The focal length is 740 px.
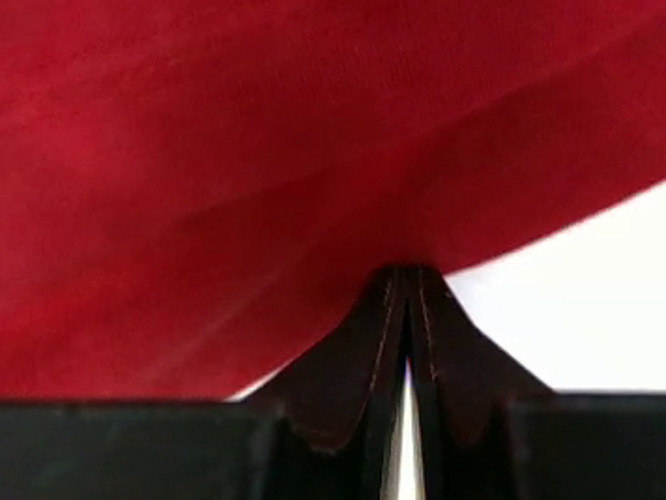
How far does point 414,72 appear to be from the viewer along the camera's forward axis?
0.376 feet

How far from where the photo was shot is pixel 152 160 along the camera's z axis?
0.370 ft

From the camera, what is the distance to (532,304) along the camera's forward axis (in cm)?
16.2

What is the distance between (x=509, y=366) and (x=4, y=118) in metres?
0.076

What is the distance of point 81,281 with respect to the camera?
125 millimetres

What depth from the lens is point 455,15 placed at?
0.111m

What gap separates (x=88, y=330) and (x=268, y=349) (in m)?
0.032

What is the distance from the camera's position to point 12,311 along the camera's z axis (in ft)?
0.411

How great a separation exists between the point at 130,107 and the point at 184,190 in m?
0.016

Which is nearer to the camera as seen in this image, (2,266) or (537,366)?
(2,266)

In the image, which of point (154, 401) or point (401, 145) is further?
point (401, 145)

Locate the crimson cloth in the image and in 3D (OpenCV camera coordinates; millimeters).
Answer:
(281,10), at (-8, -35, 106)

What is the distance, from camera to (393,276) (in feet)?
0.432

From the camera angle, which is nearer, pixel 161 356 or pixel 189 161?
pixel 189 161

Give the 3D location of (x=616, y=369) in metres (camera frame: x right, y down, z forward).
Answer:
(0.071, 0.030, 0.181)

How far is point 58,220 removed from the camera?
115 mm

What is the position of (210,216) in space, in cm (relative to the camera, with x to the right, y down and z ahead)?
(-2.0, -0.6, 12.5)
